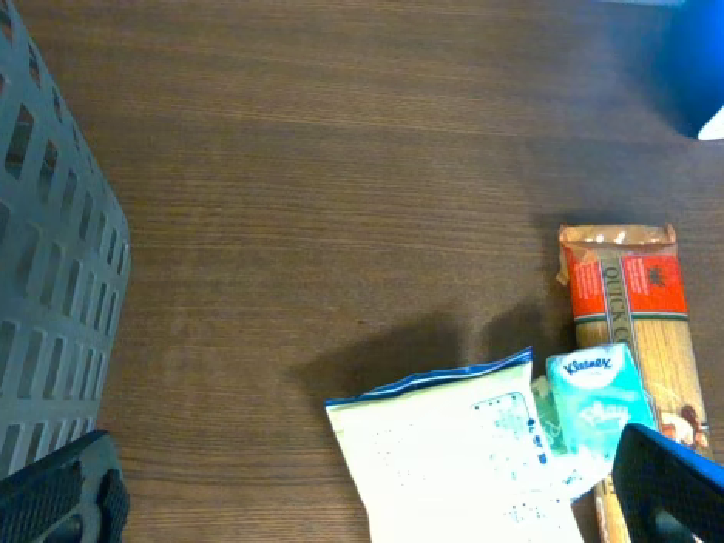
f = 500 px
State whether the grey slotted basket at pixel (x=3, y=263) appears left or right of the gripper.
Left.
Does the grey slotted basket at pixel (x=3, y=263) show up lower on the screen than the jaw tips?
No.
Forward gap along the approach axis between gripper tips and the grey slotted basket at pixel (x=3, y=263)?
10.1 cm.
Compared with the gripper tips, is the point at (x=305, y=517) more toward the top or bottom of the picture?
Bottom.
